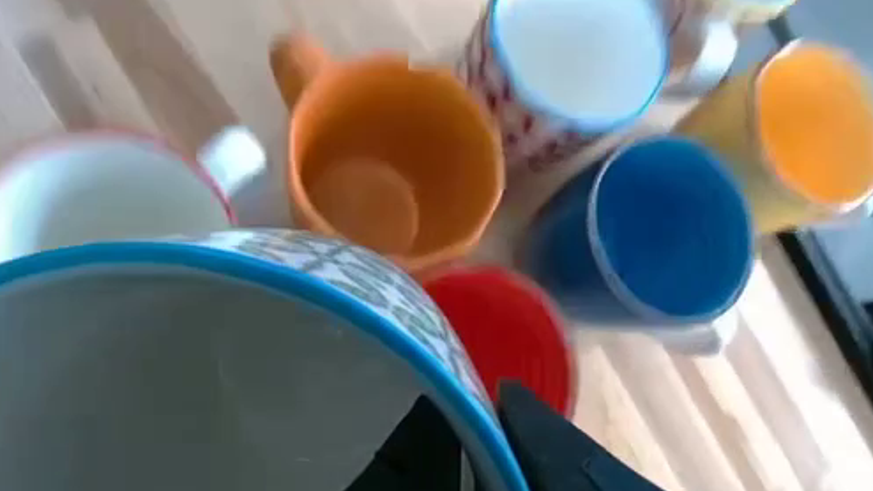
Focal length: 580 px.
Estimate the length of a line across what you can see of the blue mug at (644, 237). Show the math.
Actual span ≈ 8.6 cm
Opposite edges: (584, 172), (717, 316)
Span in the image = √((717 - 584)² + (316 - 172)²) = 196 px
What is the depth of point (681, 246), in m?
0.284
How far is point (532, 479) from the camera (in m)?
0.070
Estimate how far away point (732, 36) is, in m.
0.278
